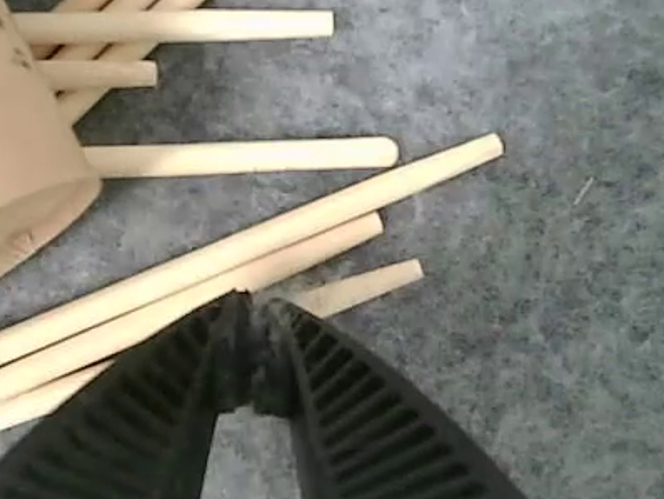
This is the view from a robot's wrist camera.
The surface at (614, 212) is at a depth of 13.8 cm.
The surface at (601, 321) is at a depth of 13.7 cm.
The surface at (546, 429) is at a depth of 13.6 cm.
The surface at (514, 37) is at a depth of 13.9 cm.
